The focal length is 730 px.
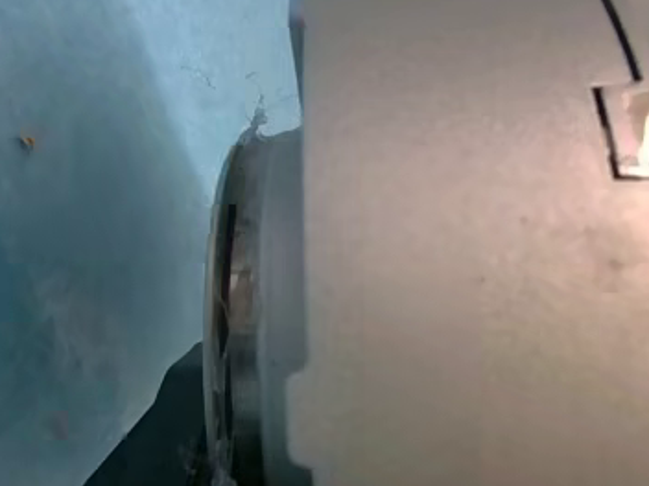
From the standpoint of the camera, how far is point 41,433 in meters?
0.141

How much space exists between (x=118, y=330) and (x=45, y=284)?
0.027 m

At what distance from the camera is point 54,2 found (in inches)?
6.24

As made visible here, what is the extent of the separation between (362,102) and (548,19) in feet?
0.066

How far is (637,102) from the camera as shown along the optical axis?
0.063 meters

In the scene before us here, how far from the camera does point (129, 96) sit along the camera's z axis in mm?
185

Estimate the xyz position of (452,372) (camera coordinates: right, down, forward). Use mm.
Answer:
(10, 11, 58)

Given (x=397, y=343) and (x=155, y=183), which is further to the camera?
(x=155, y=183)

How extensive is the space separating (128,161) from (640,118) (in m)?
0.141

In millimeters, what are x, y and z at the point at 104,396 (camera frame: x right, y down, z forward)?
(-48, 34, 161)

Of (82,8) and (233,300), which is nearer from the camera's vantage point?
(233,300)

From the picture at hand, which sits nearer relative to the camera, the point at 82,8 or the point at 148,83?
the point at 82,8

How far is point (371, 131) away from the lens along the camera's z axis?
0.207 ft

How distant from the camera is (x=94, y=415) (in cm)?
15.8

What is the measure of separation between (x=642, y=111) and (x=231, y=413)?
0.157 feet

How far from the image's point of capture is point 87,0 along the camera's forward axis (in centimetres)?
17.1

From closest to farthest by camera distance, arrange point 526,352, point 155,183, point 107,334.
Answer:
1. point 526,352
2. point 107,334
3. point 155,183

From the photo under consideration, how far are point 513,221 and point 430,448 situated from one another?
0.020 meters

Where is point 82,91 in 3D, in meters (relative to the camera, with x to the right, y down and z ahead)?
(-0.054, -0.034, 0.166)

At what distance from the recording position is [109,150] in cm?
17.4

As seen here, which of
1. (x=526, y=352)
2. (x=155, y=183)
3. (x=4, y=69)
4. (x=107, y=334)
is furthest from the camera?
(x=155, y=183)

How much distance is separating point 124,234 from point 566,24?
132 millimetres

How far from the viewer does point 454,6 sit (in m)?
0.069
